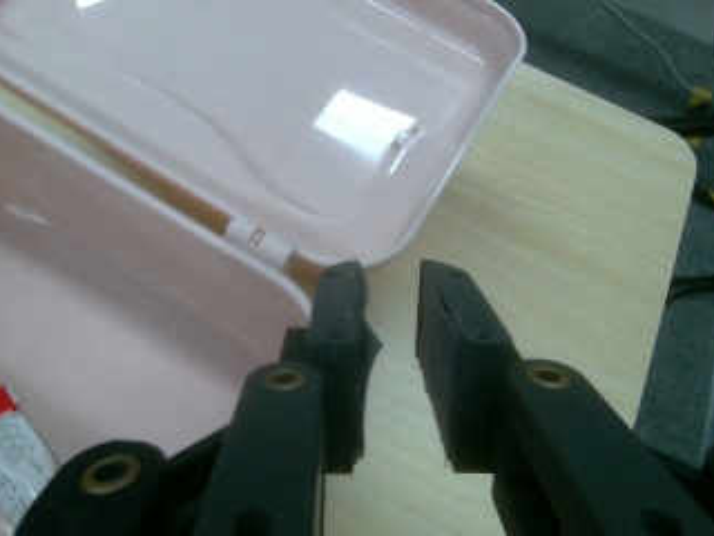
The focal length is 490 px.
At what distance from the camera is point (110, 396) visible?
0.778 ft

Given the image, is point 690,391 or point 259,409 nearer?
point 259,409

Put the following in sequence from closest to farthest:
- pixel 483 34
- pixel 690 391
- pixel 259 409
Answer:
pixel 259 409 < pixel 483 34 < pixel 690 391

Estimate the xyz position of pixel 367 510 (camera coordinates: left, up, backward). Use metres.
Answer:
(-0.005, -0.117, -0.233)

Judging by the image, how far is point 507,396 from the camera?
7.0 centimetres

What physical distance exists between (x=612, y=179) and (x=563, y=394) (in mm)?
294

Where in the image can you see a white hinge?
[257, 237]

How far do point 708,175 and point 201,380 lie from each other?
1.236 metres

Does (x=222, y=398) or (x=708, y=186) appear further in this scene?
(x=708, y=186)

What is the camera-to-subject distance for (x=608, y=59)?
1168 millimetres

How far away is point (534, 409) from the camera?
6.3cm

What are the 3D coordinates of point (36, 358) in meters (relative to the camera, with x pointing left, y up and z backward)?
(0.160, -0.045, -0.236)

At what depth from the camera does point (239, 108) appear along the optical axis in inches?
7.81

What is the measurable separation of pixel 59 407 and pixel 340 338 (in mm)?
221

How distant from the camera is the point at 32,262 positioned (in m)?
0.251

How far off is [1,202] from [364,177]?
205mm

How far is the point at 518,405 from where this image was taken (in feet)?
0.216

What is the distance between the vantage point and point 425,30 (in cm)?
22.7
